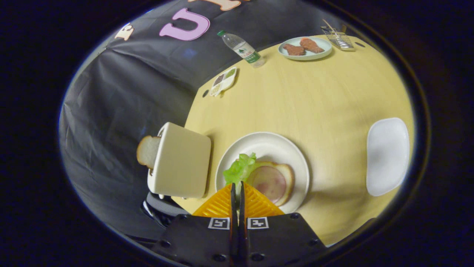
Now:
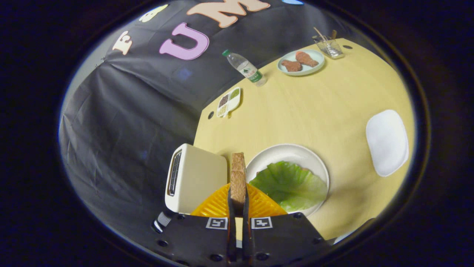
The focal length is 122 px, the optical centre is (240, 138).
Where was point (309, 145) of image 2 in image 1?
[295, 136]
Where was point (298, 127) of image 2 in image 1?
[288, 114]
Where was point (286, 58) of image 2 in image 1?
[289, 42]
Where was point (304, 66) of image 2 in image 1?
[308, 51]
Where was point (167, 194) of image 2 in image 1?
[149, 173]
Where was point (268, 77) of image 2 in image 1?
[267, 59]
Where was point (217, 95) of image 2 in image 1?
[215, 74]
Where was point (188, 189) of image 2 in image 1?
[166, 169]
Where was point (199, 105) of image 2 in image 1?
[196, 82]
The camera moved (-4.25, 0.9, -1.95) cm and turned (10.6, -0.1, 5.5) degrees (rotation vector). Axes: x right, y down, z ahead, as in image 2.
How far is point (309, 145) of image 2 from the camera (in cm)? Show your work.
Match in image 1: (295, 136)
Lens distortion: too large to triangulate
Depth ≈ 24.2 cm
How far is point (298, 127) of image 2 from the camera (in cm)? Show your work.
Match in image 1: (288, 114)
Lens distortion: too large to triangulate
Depth ≈ 28.0 cm
